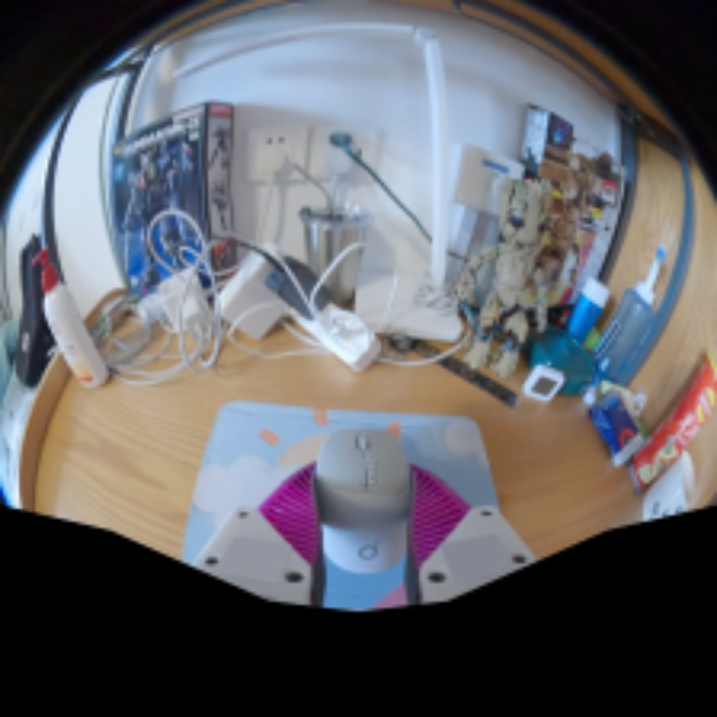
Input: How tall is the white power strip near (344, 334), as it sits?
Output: 5.1 cm.
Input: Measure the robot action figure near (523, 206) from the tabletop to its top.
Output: 22.1 cm.
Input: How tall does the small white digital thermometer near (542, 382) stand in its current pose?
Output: 4.3 cm.
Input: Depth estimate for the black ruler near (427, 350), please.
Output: 33.3 cm.
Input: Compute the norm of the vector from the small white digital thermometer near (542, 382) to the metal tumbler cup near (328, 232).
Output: 30.6 cm.
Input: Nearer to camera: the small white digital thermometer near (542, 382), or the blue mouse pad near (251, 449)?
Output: The blue mouse pad.
